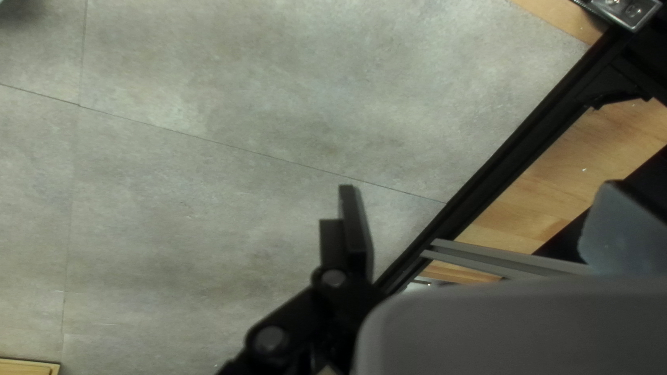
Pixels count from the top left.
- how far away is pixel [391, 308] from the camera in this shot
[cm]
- About 8.0 cm
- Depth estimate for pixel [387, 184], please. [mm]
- About 349 mm
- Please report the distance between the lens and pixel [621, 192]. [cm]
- About 13.5 cm
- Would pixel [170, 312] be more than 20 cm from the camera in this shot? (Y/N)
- Y
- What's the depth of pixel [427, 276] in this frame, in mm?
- About 459 mm
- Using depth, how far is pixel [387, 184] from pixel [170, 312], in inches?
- About 11.0 in
